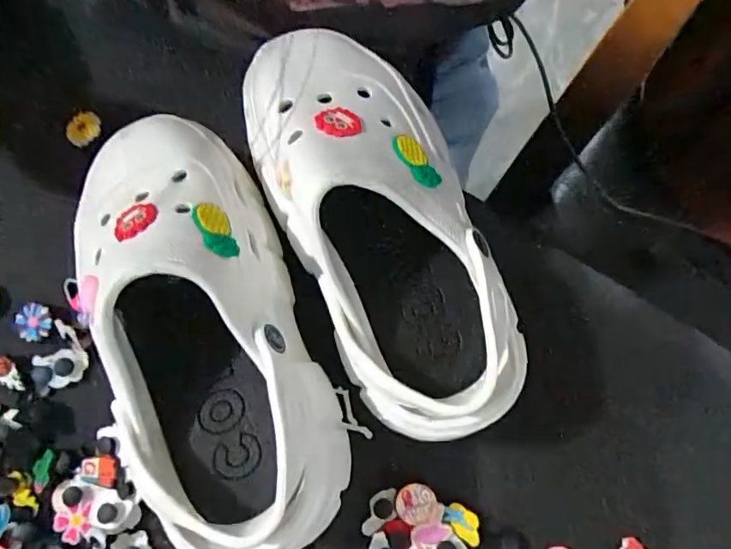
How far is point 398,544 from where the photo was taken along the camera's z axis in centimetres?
32.2

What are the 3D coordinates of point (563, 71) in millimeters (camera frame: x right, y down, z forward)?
(456, -466, 1229)

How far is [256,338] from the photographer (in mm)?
254

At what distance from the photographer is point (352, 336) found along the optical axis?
0.869 feet

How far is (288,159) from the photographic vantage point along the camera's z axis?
0.27 m

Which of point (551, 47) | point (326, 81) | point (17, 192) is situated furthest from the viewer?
point (551, 47)

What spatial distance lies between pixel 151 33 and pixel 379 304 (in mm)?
309

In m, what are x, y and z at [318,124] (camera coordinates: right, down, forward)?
(-0.024, -0.078, 0.278)

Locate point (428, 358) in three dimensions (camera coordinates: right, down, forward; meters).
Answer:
(0.034, 0.046, 0.290)

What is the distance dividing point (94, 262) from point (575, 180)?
0.66 metres

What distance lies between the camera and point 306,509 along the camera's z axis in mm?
247

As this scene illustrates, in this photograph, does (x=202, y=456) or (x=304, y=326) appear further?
(x=304, y=326)

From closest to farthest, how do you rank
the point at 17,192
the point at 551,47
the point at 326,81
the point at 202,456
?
the point at 202,456
the point at 326,81
the point at 17,192
the point at 551,47

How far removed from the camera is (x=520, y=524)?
12.86 inches

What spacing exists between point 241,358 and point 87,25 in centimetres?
29.5

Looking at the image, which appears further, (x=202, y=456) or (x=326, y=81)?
(x=326, y=81)

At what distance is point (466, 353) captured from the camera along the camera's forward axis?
288 mm

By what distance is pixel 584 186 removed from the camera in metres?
0.75

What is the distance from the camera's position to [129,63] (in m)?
0.42

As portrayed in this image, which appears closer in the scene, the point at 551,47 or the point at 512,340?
the point at 512,340

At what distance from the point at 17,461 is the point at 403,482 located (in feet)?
0.79

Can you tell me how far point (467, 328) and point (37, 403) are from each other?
0.27 meters

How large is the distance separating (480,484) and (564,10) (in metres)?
1.22
